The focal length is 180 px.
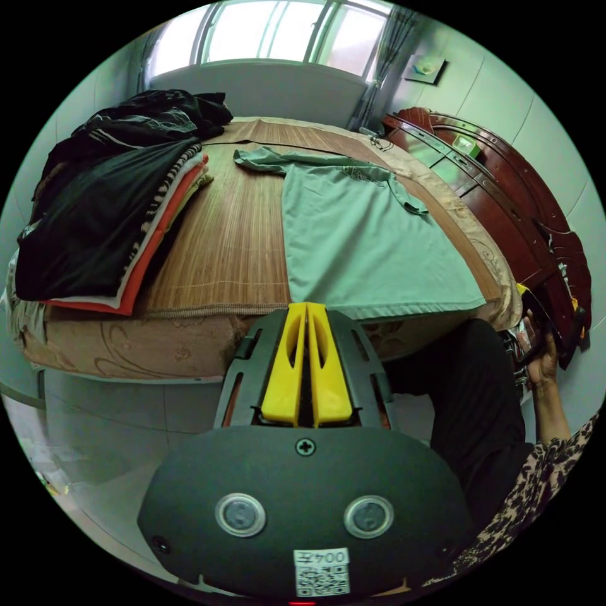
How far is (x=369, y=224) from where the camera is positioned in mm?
406

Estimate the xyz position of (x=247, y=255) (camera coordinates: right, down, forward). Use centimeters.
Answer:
(-10.0, -8.7, 28.4)

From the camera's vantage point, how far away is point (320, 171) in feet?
1.62

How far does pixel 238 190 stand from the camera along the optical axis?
371mm

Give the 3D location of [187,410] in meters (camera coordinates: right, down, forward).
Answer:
(-0.546, 0.468, 0.621)

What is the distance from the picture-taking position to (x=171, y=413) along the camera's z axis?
59.3cm

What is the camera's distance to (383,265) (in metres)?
0.34

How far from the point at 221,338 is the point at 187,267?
132mm

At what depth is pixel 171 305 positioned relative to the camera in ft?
0.71

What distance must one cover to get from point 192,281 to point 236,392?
0.782 feet

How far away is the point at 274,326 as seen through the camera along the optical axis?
10.0 centimetres

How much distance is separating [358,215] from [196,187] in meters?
0.40

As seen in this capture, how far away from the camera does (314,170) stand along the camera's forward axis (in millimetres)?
491

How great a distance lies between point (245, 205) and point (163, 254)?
0.20m

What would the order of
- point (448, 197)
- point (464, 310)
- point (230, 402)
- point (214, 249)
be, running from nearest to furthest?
1. point (230, 402)
2. point (214, 249)
3. point (464, 310)
4. point (448, 197)

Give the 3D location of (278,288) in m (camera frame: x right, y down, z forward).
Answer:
(-0.045, -0.030, 0.268)

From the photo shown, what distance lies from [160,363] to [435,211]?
3.651ft

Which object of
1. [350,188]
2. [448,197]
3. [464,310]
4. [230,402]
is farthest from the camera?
[448,197]

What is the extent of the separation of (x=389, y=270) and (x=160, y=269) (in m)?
0.43

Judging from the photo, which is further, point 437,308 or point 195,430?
point 195,430

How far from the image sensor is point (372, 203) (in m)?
0.47
